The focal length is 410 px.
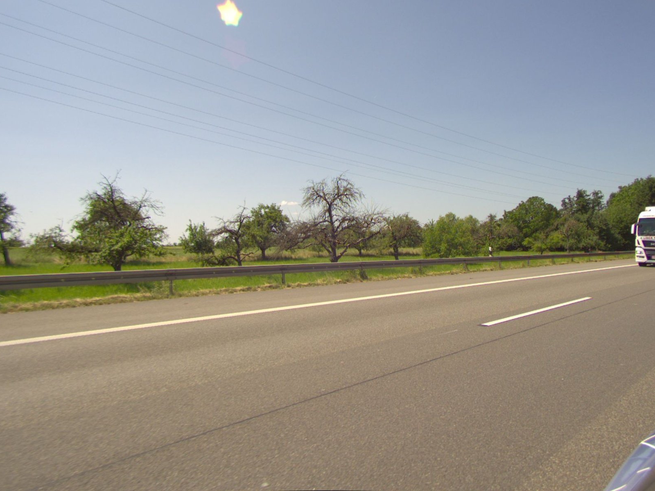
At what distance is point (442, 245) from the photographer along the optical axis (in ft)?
160

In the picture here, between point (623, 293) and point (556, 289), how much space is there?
5.58ft

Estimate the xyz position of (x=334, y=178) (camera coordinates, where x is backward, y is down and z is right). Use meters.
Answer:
(-37.71, -6.02, 0.61)

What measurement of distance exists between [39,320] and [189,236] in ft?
151

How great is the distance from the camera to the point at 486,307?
9.21 m

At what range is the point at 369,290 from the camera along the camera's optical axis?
12.6m

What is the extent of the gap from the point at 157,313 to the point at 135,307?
4.09ft

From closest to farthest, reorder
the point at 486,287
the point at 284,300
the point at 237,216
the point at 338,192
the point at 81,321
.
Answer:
the point at 81,321, the point at 284,300, the point at 486,287, the point at 237,216, the point at 338,192

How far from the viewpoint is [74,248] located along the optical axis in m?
26.3

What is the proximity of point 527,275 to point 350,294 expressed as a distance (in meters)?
10.5

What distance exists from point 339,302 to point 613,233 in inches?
3520

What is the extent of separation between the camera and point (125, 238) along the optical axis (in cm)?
2311

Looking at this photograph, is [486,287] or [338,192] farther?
[338,192]

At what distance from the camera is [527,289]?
12743 millimetres

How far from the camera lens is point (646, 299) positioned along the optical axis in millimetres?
10587

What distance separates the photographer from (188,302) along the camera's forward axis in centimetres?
1006

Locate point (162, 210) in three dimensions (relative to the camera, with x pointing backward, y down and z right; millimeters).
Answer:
(-27336, -2254, -11105)

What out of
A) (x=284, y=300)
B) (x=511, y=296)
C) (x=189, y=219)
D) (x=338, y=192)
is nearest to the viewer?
(x=284, y=300)

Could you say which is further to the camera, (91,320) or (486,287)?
(486,287)

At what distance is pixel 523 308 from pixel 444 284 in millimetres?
5247

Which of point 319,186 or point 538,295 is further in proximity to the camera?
point 319,186

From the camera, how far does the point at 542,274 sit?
62.5ft

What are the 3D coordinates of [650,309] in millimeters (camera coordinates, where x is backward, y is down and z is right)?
(-8782, 1340, 6960)
